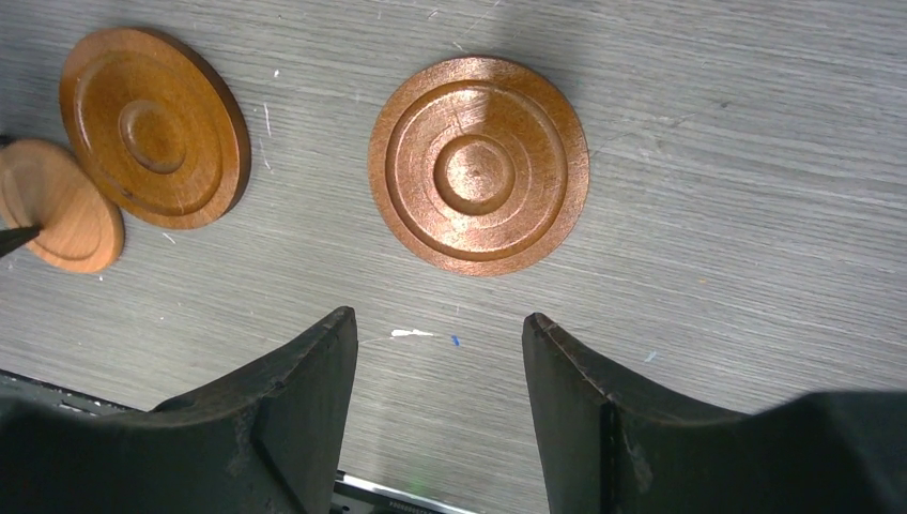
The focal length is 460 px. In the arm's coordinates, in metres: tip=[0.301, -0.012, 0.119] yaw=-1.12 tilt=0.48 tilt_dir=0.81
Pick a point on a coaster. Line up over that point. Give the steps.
Coaster: pixel (477, 149)
Where the gripper would land: (476, 218)
Offset right in the image ≈ 0.000 m
Offset up in the image ≈ 0.036 m
Image right, in the arm's axes = (cos(yaw), sin(yaw)) = (cos(-1.12), sin(-1.12)) = (0.436, -0.900)
Image up, in the arm's axes = (-sin(yaw), cos(yaw)) = (0.900, 0.436)
Move = offset right · image right + offset up · image up = 0.000 · (0.436, -0.900) + 0.036 · (0.900, 0.436) = (0.032, 0.016) m
Target = tip + move = (0.301, -0.012) + (0.032, 0.016) = (0.333, 0.004) m
Length of the move = √(0.032² + 0.016²) = 0.036 m
Lined up to begin with (within 0.02 m)? 0.036 ≥ 0.02, so no
